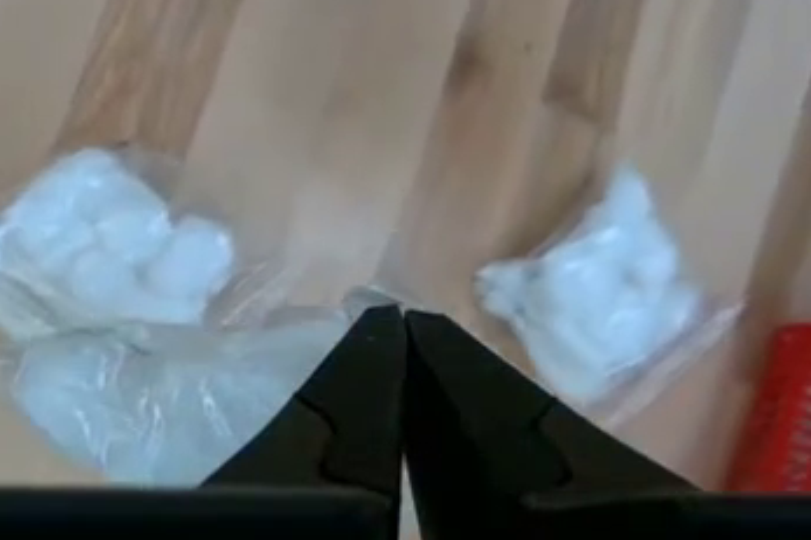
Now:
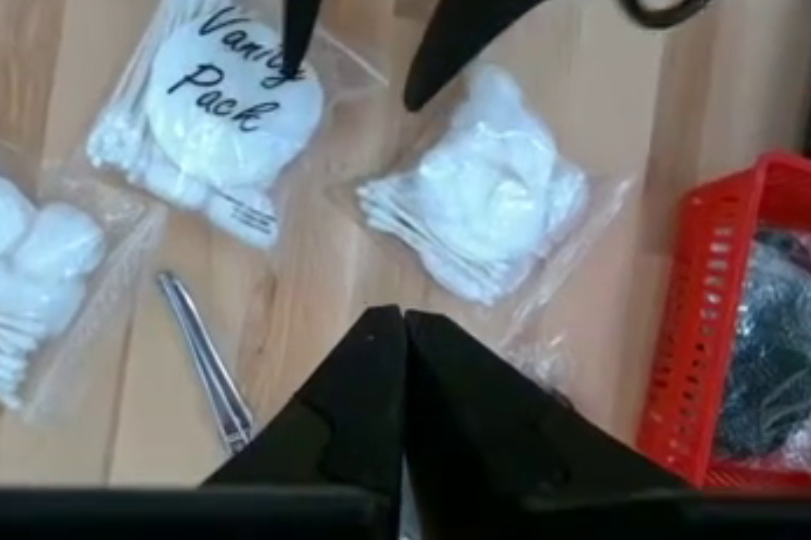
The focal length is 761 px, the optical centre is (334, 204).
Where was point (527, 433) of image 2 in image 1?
on the gripper
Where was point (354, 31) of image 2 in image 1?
[501, 111]
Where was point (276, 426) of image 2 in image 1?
on the gripper
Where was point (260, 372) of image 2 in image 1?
hidden
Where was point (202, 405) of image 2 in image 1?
hidden
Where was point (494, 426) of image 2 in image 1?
on the gripper
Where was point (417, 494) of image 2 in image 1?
on the gripper
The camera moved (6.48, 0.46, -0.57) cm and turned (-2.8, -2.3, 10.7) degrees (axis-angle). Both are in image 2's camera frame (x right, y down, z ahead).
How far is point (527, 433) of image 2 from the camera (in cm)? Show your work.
Match in image 1: it moves with the camera, so can't triangulate
Depth by eye ≈ 6.8 cm
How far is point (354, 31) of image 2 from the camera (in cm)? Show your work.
Match in image 1: (501, 111)
Lens distortion: small
Without the rotation = (501, 111) rotated by (2.8, 2.3, -10.7) degrees = (511, 39)
Disparity in x = 511 - 354 = 157 px
Pixels from centre = 511 - 334 = 177 px
Depth = (focal length * move right - pixels from centre * move ahead) / disparity = (761 * 6.48 - 177 * (-0.57)) / 157 = (4931.28 - (-100.89)) / 157 = 5032.17 / 157 = 32.1 cm
